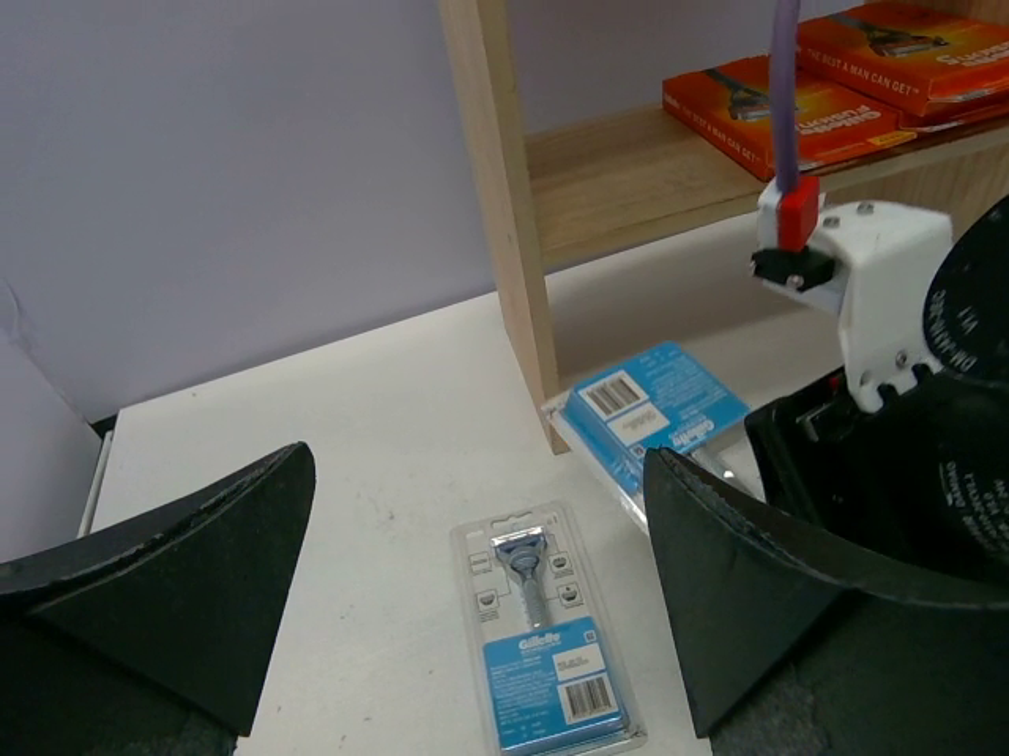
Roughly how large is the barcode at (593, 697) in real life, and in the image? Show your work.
True size ≈ 3.1 cm
Endpoints: (563, 706), (610, 692)
Size in the image = √((610 - 563)² + (706 - 692)²) = 49 px
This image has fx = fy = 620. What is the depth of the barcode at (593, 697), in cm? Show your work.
Distance = focal length · true size / size in the image = 620 · 3.1 / 49 = 39.2 cm
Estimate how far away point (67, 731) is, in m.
0.069
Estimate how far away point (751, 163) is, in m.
0.446
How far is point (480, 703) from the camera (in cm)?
42.2
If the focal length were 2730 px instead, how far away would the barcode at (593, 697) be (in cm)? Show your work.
Distance = focal length · true size / size in the image = 2730 · 3.1 / 49 = 172.7 cm
